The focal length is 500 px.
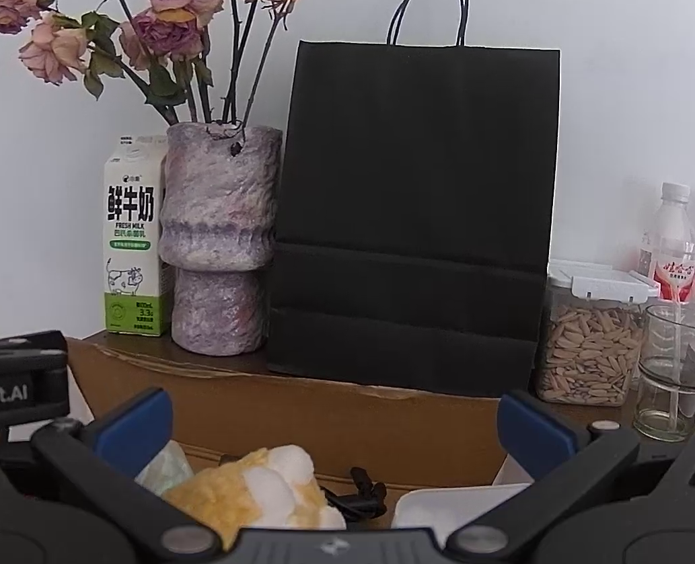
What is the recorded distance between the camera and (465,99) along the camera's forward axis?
416 millimetres

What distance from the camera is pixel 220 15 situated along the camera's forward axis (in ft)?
1.550

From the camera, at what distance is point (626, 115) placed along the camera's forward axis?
472 millimetres

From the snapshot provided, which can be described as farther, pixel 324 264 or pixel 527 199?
pixel 324 264

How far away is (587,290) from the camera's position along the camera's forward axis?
1.338 ft

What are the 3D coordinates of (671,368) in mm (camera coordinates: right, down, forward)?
(290, 78, 376)

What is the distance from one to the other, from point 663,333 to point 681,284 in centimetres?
8.5

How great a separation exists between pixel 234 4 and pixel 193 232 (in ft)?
0.735

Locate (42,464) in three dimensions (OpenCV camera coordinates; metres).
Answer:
(-0.054, 0.032, 0.072)

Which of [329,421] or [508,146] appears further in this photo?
[508,146]

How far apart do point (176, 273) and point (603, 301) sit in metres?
0.429

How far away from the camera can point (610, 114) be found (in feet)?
1.565

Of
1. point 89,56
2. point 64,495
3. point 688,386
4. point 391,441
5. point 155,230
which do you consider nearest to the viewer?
point 64,495

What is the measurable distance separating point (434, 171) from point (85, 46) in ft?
1.184

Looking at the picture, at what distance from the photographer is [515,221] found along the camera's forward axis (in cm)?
41.2

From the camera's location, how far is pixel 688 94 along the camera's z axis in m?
0.448

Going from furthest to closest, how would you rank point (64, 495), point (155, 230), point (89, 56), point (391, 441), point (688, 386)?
point (155, 230) > point (89, 56) > point (688, 386) > point (391, 441) > point (64, 495)

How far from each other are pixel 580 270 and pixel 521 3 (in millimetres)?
304

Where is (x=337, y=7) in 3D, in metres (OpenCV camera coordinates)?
(-0.010, -0.319, 0.521)

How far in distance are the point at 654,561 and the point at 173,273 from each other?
0.575 meters

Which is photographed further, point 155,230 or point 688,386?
point 155,230

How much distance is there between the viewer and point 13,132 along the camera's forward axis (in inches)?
26.29

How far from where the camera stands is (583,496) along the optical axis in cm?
6.6
